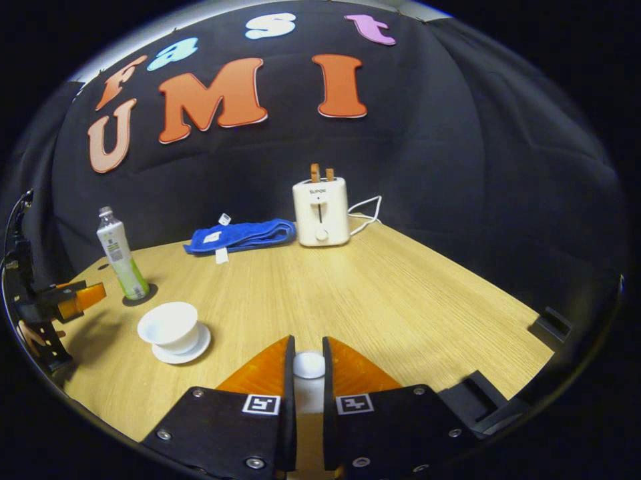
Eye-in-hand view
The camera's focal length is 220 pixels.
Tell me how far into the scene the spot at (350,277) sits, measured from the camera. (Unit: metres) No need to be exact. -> The depth is 0.38 m.
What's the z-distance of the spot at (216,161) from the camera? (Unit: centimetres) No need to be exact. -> Depth: 61 cm.
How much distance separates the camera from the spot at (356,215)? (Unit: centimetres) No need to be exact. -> The depth is 79 cm.
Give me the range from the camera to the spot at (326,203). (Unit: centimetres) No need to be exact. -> 49 cm from the camera.
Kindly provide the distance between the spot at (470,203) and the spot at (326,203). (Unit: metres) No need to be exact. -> Looks like 0.58 m.
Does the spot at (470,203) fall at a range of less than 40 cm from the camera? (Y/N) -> N.
